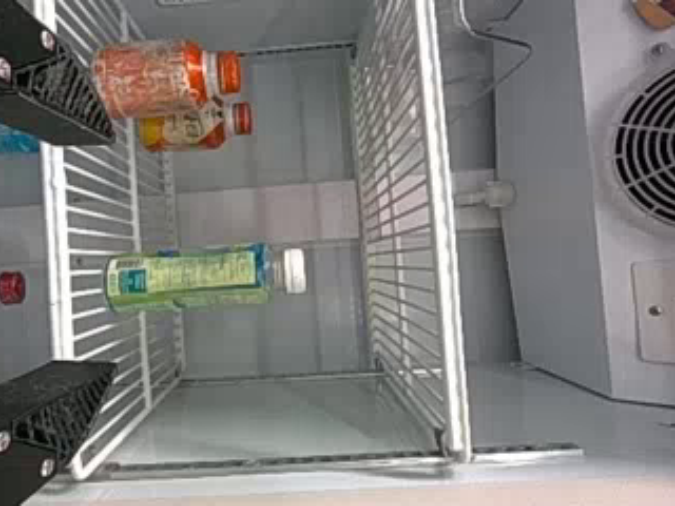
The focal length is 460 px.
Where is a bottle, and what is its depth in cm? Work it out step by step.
Pixel: (159, 79)
Edge pixels: (166, 41), (166, 114)
Size in pixels = 114 - 41 = 73 px
Actual size ≈ 6.4 cm
Distance = focal length × actual size / size in pixels = 460 × 6.4 / 73 = 40.3 cm
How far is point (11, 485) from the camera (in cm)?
12.2
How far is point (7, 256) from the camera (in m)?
0.680
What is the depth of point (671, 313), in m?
0.432
